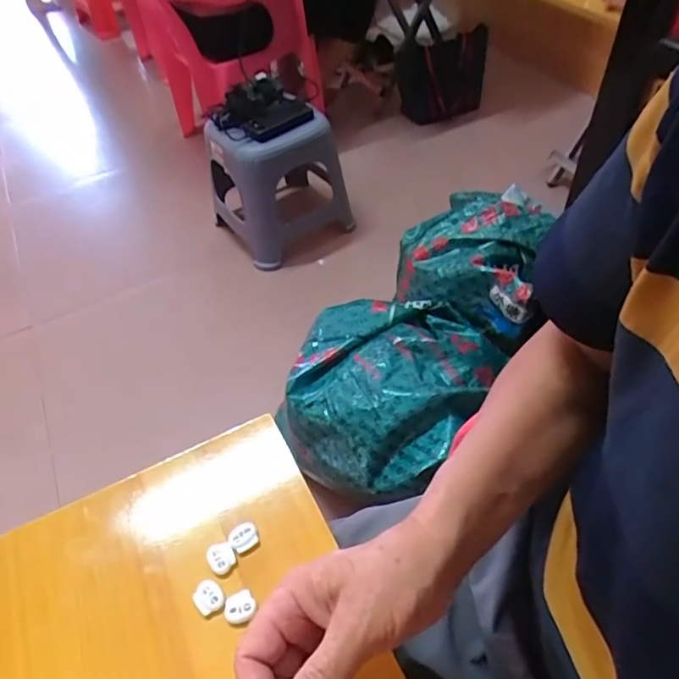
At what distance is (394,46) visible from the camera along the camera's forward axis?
221.9 centimetres

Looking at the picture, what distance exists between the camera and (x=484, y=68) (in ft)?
5.887

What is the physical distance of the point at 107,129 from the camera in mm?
2016

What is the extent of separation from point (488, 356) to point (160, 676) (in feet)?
1.962

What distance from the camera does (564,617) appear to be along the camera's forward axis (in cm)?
34.9

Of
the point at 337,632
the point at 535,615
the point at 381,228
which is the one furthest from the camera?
the point at 381,228

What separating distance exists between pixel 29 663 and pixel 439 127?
174.6cm

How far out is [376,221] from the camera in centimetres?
151.0

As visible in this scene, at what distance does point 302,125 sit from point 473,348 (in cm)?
71.4

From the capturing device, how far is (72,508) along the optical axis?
0.436 meters

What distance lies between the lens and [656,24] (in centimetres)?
58.5

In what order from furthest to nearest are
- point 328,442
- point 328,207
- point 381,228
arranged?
point 381,228 → point 328,207 → point 328,442

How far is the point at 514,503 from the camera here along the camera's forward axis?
0.351 metres

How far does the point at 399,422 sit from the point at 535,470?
0.370 meters

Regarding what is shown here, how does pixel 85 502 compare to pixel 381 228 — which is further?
pixel 381 228

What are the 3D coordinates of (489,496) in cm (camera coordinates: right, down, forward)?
(9.5, 9.9, 33.6)

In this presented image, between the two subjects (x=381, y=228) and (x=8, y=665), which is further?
(x=381, y=228)

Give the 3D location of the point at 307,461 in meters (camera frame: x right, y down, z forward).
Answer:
(-0.050, 0.192, 0.835)

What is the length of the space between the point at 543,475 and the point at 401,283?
0.662 m

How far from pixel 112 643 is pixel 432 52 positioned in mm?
1801

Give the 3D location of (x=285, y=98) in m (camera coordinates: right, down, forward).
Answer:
(-0.130, -0.581, 1.285)

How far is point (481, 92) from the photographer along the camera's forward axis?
182.9 centimetres
